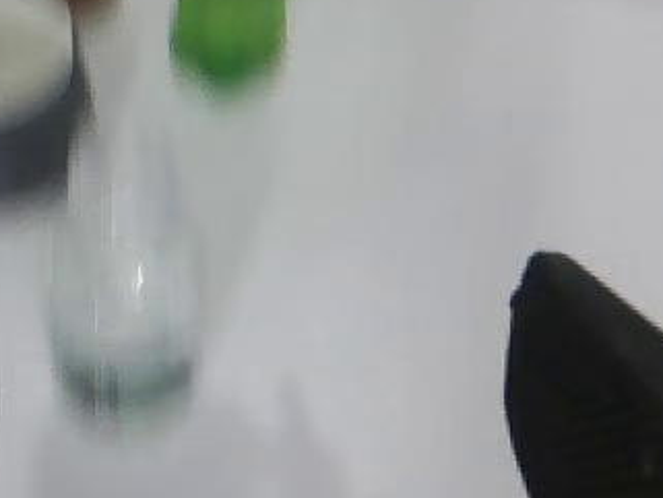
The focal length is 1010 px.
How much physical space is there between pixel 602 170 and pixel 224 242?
0.21m

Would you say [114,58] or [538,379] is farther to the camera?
[114,58]

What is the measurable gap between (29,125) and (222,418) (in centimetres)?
15.5

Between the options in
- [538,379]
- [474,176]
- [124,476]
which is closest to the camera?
[538,379]

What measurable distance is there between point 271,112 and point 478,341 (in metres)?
0.16

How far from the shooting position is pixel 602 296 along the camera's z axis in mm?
110

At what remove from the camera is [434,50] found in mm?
575

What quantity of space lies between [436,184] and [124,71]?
0.18 metres

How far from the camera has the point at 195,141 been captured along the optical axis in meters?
0.52

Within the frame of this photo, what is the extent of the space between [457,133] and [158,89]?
0.530 feet

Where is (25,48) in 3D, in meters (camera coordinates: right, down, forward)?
(-0.152, -0.099, 0.490)

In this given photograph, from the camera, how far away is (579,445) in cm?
10.5

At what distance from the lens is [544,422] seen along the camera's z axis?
0.11m

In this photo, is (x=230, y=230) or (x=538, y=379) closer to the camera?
(x=538, y=379)

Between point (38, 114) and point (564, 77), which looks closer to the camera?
point (38, 114)

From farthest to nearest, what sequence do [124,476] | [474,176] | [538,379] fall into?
[474,176] > [124,476] > [538,379]

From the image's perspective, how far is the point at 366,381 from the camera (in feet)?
1.48

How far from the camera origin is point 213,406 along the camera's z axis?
0.43 metres

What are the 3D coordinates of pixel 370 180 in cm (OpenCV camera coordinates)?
(2.0, -3.4, 51.4)

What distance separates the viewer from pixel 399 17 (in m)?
0.59

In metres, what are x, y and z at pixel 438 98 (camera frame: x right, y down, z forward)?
(0.059, -0.083, 0.554)

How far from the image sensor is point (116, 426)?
0.42m

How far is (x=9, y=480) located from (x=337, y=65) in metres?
0.28
